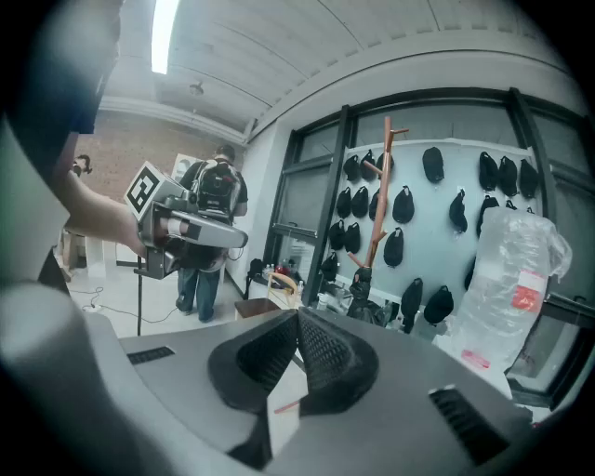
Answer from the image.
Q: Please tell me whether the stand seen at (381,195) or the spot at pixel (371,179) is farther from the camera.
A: spot at pixel (371,179)
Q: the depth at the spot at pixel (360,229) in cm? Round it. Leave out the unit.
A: 112
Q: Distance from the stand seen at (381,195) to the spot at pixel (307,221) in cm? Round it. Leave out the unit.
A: 105
